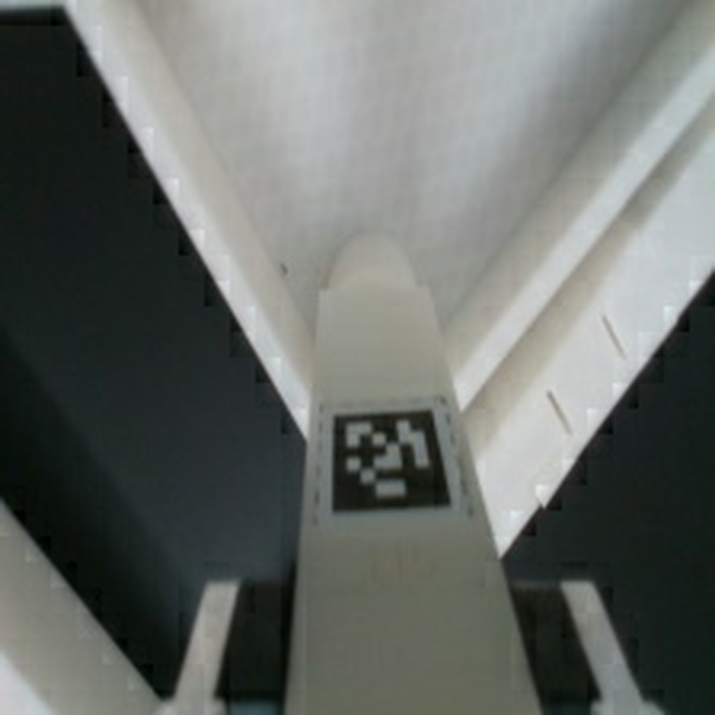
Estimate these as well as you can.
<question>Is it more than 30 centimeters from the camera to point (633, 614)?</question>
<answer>no</answer>
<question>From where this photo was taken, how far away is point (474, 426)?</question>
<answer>16.1 centimeters</answer>
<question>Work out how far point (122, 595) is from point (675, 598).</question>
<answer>22.2 centimeters</answer>
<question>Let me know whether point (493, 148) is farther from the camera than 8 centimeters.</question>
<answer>yes</answer>
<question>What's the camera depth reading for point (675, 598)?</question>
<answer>20.0 centimeters</answer>
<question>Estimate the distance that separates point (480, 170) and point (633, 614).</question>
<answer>12.1 centimeters</answer>
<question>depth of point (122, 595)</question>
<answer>20.7 centimeters</answer>
